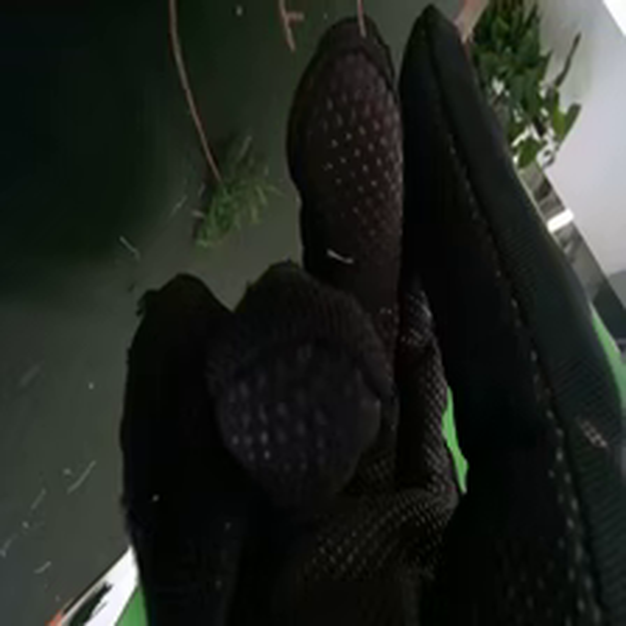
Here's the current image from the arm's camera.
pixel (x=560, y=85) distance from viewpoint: 252.7cm
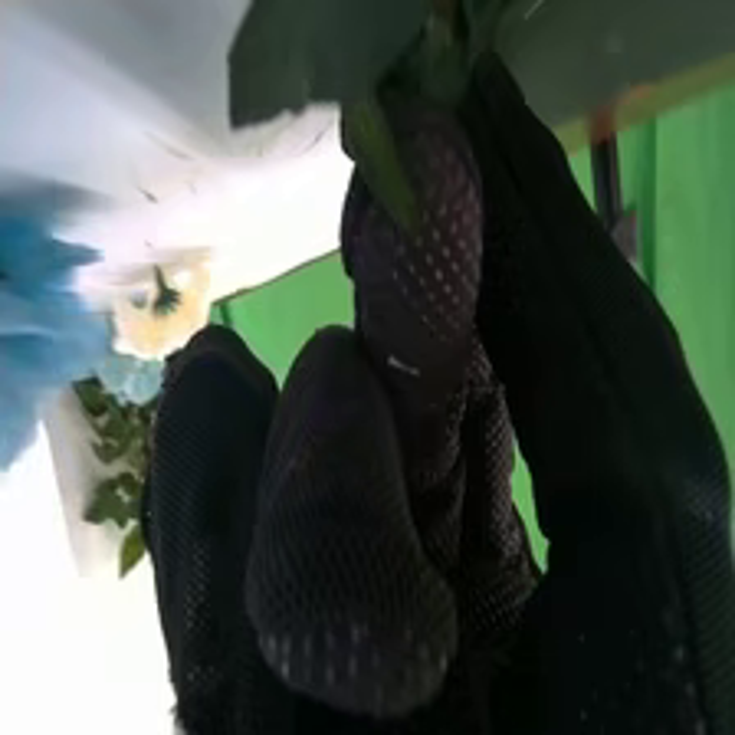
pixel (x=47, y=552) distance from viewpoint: 237.9cm
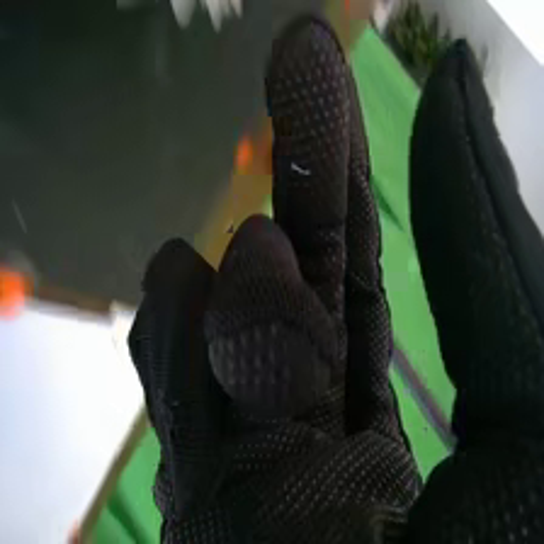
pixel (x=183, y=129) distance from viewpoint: 17.9cm
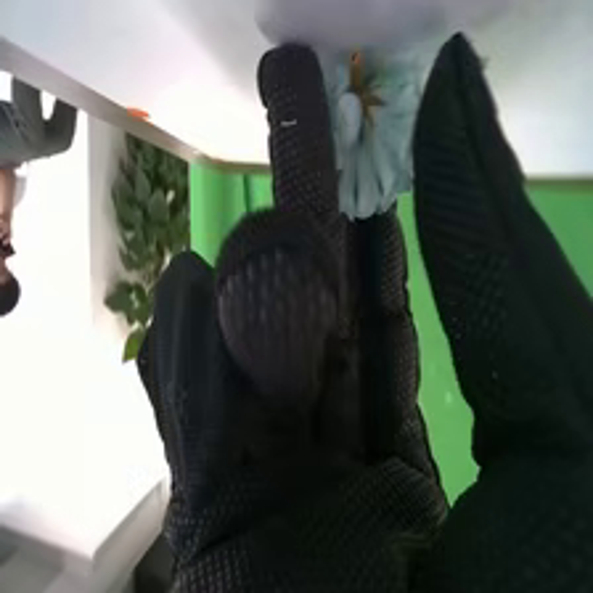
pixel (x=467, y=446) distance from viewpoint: 101.2cm
